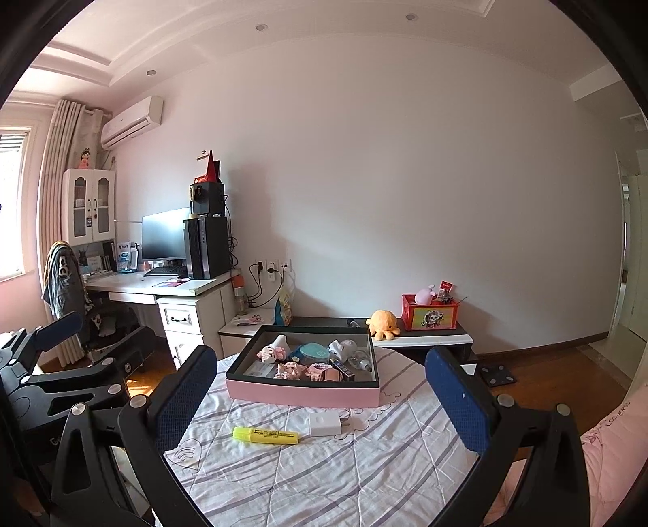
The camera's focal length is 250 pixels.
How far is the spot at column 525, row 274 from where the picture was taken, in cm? 135.4 centimeters.
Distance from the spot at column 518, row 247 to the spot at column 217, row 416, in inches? 75.2 inches.
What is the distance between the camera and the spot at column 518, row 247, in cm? 133.3 centimeters.
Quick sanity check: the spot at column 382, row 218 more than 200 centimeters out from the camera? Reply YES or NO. NO.
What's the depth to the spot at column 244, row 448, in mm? 291 millimeters.
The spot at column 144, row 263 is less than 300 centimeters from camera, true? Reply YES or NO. YES.
